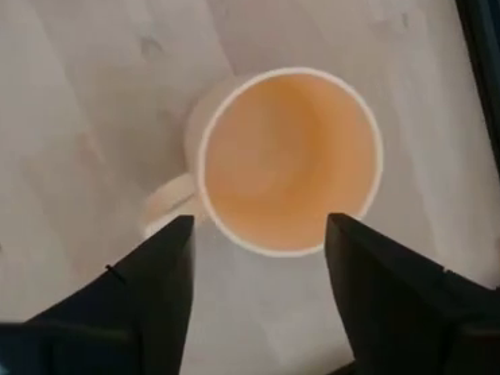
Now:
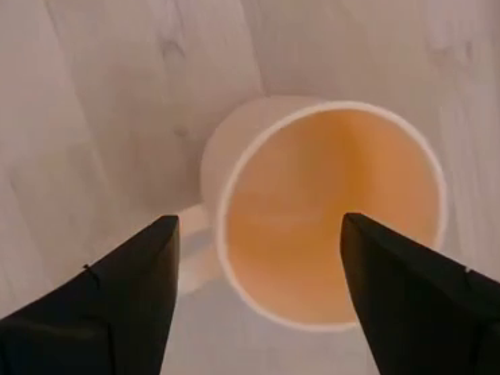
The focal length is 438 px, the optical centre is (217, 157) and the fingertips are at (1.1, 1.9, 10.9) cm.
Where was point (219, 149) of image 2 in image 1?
[197, 122]
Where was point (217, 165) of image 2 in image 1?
[194, 137]
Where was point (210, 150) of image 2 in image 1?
[190, 126]
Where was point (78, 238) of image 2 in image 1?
[87, 215]
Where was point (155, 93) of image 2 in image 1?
[139, 83]
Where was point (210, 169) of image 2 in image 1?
[191, 141]
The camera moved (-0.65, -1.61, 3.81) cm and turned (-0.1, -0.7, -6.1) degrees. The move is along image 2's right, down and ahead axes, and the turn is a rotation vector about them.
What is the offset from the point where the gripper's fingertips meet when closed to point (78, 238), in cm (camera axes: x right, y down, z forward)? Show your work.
In image 1: (87, 215)
Lens distortion: small
With the camera's turn undone = (87, 215) rotated by (0.1, 0.7, 6.1) degrees = (87, 200)
Parallax in y = 200 - 238 = -38 px
Pixels from centre = 200 - 157 = 43 px
Depth = (focal length * move down - pixels from centre * move ahead) / parallax = (438 * (-1.61) - 43 * 3.81) / (-38) = (-705.18 - 163.83) / (-38) = -869.01 / (-38) = 22.9 cm
Right of the camera = (x - centre x) * depth / focal length = (78 - 217) * 22.9 / 438 = -7.3 cm
Down from the camera = (y - centre y) * depth / focal length = (238 - 157) * 22.9 / 438 = 4.2 cm
Offset = (right, down, depth) - fingertips = (-7.3, 4.2, 22.9) - (1.1, 1.9, 10.9) = (-8.4, 2.3, 12.0) cm
Between the fingers? no
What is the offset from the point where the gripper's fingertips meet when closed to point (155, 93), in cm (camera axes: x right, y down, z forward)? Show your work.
In image 1: (139, 83)
Lens distortion: small
With the camera's turn undone = (139, 83) rotated by (0.1, 0.7, 6.1) degrees = (153, 75)
Parallax in y = 75 - 93 = -18 px
Pixels from centre = 75 - 157 = -82 px
Depth = (focal length * move down - pixels from centre * move ahead) / parallax = (438 * (-1.61) - (-82) * 3.81) / (-18) = (-705.18 - (-312.42)) / (-18) = -392.76 / (-18) = 21.8 cm
Right of the camera = (x - centre x) * depth / focal length = (155 - 217) * 21.8 / 438 = -3.1 cm
Down from the camera = (y - centre y) * depth / focal length = (93 - 157) * 21.8 / 438 = -3.2 cm
Offset = (right, down, depth) - fingertips = (-3.1, -3.2, 21.8) - (1.1, 1.9, 10.9) = (-4.2, -5.1, 10.9) cm
Between the fingers? no
